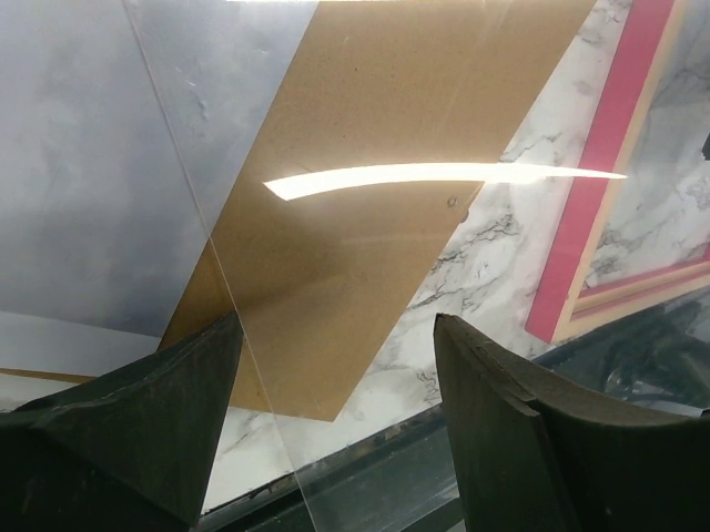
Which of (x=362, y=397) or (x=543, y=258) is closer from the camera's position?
(x=362, y=397)

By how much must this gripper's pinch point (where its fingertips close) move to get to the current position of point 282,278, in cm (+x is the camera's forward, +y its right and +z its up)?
(1.0, -2.1, 1.6)

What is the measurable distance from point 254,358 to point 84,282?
6.6 cm

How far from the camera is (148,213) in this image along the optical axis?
12.4cm

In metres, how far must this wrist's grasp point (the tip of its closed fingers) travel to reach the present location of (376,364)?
0.073

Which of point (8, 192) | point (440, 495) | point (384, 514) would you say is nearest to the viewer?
point (8, 192)

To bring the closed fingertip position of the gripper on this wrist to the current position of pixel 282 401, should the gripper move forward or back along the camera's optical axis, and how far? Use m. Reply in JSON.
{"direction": "forward", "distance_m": 0.037}

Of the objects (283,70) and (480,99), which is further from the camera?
(480,99)

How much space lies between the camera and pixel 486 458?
9.7 centimetres

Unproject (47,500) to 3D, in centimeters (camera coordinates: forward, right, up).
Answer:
(5.9, -4.3, -3.2)

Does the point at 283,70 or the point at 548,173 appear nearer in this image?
the point at 283,70

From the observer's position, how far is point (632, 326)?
1.349 ft

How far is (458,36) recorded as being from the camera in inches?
6.29

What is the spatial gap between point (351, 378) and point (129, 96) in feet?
0.478

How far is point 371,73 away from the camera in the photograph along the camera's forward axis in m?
0.146

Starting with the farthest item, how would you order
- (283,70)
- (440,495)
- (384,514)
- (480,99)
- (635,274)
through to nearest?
(635,274), (440,495), (384,514), (480,99), (283,70)

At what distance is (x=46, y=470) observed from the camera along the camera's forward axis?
0.185ft

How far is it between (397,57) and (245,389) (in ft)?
0.445

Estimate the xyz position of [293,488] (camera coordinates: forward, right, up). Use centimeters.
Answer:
(22.1, -3.3, -11.1)

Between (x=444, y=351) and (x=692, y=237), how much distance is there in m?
0.411

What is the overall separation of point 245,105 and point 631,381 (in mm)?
489

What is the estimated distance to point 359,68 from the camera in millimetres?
143

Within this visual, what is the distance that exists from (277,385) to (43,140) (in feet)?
0.386

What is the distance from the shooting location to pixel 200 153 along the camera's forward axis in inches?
4.94

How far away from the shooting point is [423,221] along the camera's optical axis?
18.9cm

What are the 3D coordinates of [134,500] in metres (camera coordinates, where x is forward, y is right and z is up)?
(0.079, -0.041, -0.042)

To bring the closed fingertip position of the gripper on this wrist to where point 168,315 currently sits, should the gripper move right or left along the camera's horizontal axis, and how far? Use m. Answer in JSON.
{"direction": "left", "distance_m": 0.055}
